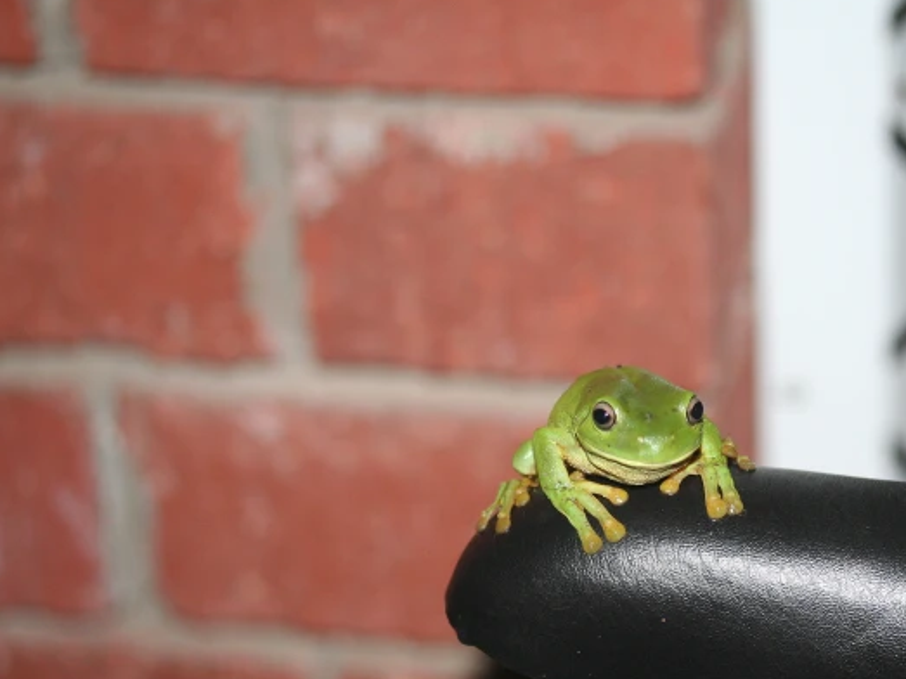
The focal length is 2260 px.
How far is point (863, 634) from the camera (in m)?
0.51
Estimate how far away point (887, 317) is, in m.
0.90
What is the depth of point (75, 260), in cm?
82.5
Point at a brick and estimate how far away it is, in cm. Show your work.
Location: (510, 246)
Opposite edges: (302, 222), (724, 274)
Size in the image = √((724 − 302)² + (274 − 222)²) = 425 px
Physical size ≈ 15.0 cm
Depth = focal length × physical size ÷ size in the image = 2260 × 15.0 ÷ 425 = 79.8 cm
